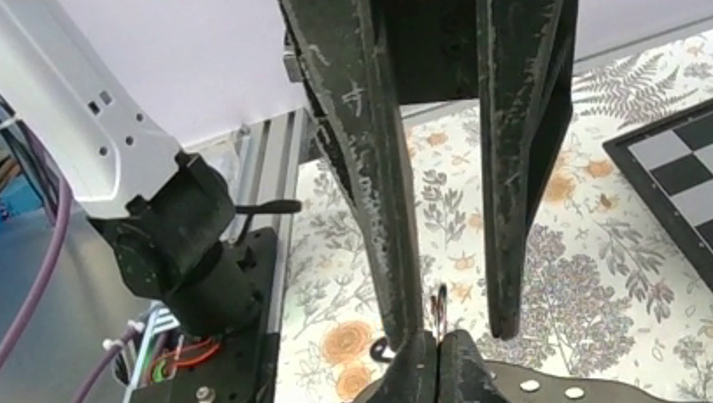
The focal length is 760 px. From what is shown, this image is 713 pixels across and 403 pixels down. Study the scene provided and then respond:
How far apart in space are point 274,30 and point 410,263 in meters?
0.685

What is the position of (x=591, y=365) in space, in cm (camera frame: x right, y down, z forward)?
(14.6, 10.2, 45.2)

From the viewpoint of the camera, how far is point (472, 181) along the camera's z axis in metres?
0.642

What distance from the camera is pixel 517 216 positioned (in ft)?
0.496

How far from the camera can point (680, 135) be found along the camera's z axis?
21.75 inches

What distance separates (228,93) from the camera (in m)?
0.856

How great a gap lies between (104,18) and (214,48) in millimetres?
109

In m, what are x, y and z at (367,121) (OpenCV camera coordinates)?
(0.003, -0.016, 0.155)

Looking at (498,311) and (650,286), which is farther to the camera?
(650,286)

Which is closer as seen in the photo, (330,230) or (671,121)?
(671,121)

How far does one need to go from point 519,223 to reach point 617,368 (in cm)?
33.2

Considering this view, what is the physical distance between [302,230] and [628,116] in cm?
30.0

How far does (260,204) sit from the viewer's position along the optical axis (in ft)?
2.448

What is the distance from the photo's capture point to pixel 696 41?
0.671m

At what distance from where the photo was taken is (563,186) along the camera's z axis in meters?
0.590

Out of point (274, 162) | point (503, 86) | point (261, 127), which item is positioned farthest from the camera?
point (261, 127)

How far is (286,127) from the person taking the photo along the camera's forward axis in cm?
84.3

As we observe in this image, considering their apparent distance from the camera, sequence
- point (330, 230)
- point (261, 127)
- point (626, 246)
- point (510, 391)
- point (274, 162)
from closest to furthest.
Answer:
point (510, 391) → point (626, 246) → point (330, 230) → point (274, 162) → point (261, 127)

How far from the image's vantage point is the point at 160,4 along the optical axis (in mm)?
795

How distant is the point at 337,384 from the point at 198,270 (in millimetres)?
132

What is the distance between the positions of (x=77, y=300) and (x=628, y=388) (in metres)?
0.521

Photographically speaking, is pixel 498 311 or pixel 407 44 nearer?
pixel 498 311

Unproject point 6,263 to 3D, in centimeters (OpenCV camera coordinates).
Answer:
(-37.0, 6.8, 85.0)
